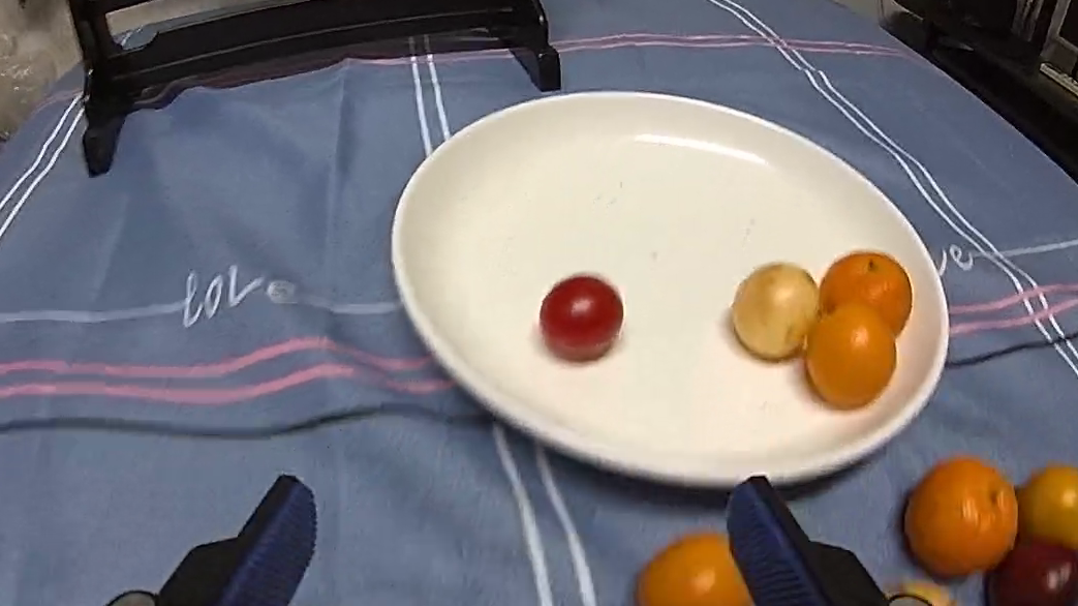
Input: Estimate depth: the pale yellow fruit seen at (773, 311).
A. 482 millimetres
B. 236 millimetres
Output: B
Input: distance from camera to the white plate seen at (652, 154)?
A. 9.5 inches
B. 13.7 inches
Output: B
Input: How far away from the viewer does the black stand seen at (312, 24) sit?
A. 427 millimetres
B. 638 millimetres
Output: A
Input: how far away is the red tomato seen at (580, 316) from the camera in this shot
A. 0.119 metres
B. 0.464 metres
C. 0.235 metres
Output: C
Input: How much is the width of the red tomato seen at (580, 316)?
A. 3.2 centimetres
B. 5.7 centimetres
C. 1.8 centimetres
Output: A
